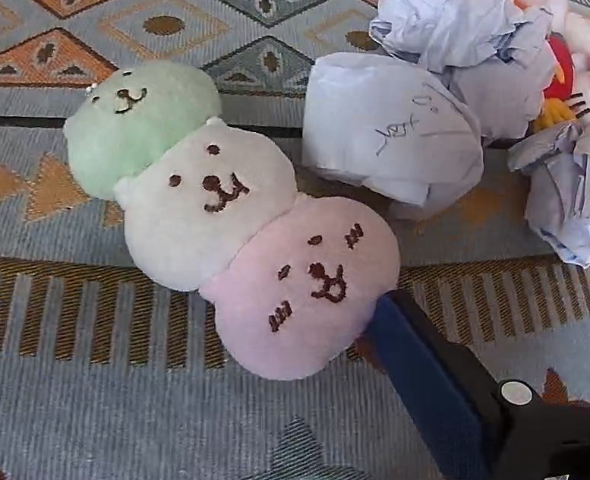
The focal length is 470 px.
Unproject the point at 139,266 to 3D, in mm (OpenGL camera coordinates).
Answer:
(-42, -8, -123)

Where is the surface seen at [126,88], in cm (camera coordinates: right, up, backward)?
(-5.0, 4.5, -12.8)

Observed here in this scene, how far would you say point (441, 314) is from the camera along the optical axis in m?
0.155

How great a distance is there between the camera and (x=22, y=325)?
11.7 cm

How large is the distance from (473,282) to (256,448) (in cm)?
9.6

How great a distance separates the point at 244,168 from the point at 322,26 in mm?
134

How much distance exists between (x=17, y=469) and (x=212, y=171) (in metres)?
0.098

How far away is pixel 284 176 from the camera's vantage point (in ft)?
0.411

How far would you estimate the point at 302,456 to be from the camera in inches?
4.84

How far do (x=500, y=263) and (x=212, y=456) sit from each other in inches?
4.90

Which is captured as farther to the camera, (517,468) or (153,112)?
(153,112)

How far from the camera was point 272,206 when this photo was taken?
120 mm

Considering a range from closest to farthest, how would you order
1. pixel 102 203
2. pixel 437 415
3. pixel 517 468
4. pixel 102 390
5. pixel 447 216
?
pixel 517 468 < pixel 437 415 < pixel 102 390 < pixel 102 203 < pixel 447 216

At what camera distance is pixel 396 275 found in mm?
126

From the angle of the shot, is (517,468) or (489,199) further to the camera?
(489,199)

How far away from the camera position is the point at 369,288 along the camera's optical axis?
11.8 centimetres

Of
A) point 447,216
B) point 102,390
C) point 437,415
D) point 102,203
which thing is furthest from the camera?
point 447,216

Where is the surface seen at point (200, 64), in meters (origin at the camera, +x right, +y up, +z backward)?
(-0.039, 0.075, -0.186)

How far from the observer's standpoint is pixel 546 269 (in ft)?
0.582

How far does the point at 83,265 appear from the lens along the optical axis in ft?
0.431

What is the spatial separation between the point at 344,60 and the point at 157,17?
105mm

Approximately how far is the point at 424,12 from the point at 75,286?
17.7 cm
